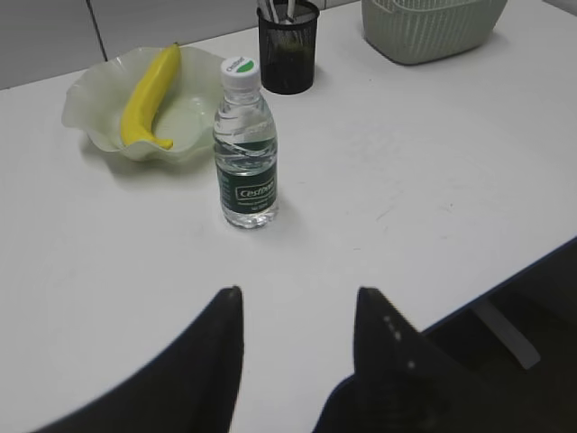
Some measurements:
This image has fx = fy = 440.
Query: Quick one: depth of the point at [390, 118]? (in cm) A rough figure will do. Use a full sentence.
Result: The point at [390, 118] has a depth from the camera of 59 centimetres.
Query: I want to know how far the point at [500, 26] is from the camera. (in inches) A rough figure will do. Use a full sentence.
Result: Relative to the camera, the point at [500, 26] sits at a depth of 30 inches.
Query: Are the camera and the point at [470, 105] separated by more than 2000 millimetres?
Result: Nope.
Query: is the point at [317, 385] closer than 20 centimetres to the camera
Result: Nope.
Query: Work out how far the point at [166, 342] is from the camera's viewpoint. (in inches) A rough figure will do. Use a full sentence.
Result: The range from the camera to the point at [166, 342] is 15 inches.
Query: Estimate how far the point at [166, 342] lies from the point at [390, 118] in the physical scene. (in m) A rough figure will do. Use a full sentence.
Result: Between the point at [390, 118] and the point at [166, 342], the distance is 0.39 metres.
